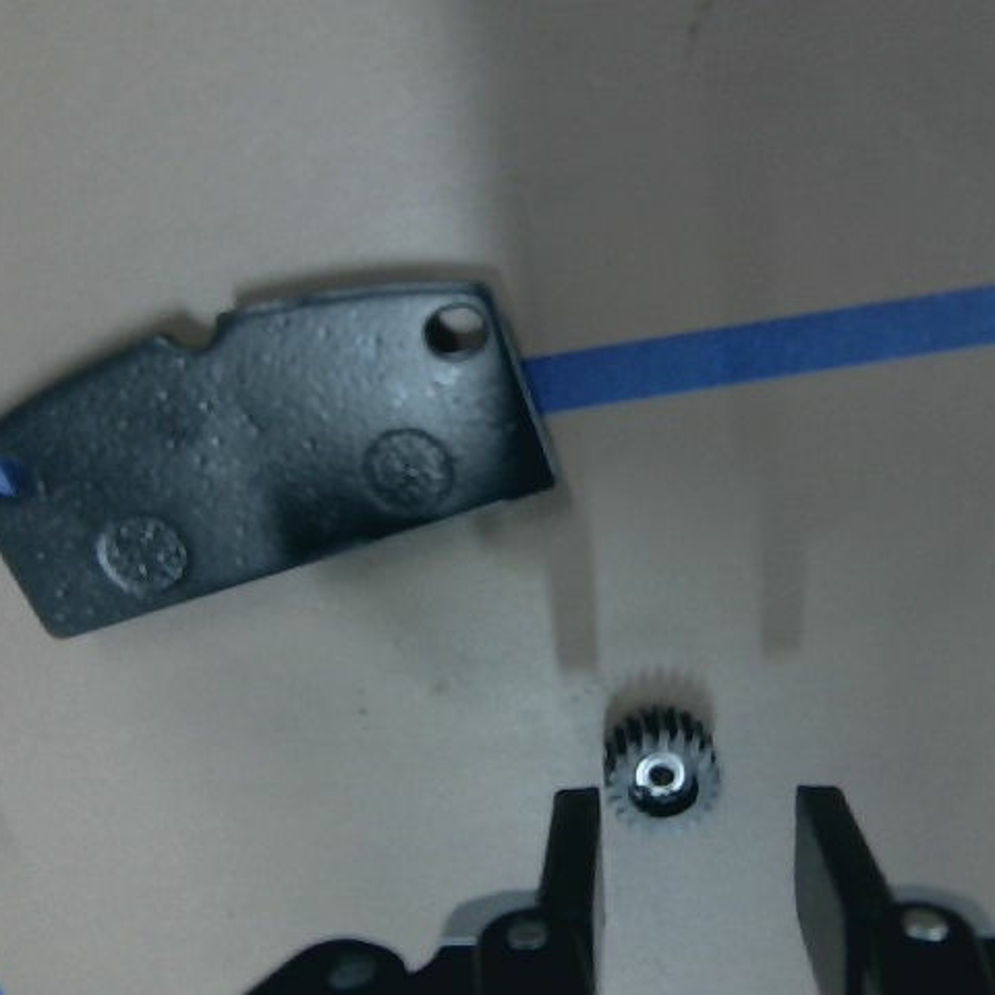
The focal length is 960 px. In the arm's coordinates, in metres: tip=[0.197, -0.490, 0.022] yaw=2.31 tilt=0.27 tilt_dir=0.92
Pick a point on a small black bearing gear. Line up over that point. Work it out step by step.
Small black bearing gear: pixel (660, 774)
Spot straight below the gripper: (681, 753)
Gap right in the image: about -0.003 m
Gap up in the image: about -0.005 m
Image right, in the arm's axes = (cos(yaw), sin(yaw)) = (cos(2.31), sin(2.31)) = (-0.674, 0.739)
Image up, in the arm's axes = (-sin(yaw), cos(yaw)) = (-0.739, -0.674)
Move = gap right * image right + gap up * image up = -0.003 * (-0.674, 0.739) + (-0.005) * (-0.739, -0.674) = (0.006, 0.001) m
New position = tip + move = (0.197, -0.490) + (0.006, 0.001) = (0.203, -0.489) m
Distance to move = sqrt(0.006^2 + 0.001^2) = 0.006 m
Lined up before the move (within 0.02 m)? 0.006 < 0.02, so yes
